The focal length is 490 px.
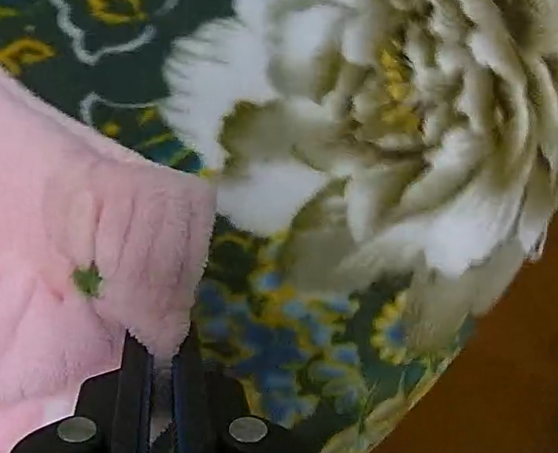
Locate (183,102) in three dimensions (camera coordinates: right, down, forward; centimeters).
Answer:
(-3.6, -4.9, 18.4)

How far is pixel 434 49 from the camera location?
0.208 meters

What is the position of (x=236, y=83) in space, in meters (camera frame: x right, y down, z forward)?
(-0.016, -0.057, 0.188)

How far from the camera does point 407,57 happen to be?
0.206 metres

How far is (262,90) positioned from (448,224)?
0.105m

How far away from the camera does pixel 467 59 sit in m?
0.211

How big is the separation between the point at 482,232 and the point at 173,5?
17.5 centimetres

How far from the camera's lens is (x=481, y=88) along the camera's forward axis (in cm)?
21.4

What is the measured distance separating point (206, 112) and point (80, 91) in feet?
0.168

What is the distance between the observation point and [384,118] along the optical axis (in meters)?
0.205

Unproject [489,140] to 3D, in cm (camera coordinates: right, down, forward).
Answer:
(10.4, -3.9, 21.8)

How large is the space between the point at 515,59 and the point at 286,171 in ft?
0.453

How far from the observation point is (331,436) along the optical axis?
217 mm

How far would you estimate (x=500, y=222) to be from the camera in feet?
0.750

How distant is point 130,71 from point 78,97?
0.077 feet

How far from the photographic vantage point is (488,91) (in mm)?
215

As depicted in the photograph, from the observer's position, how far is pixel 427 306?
0.221 meters

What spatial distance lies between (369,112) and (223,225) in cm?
7.8
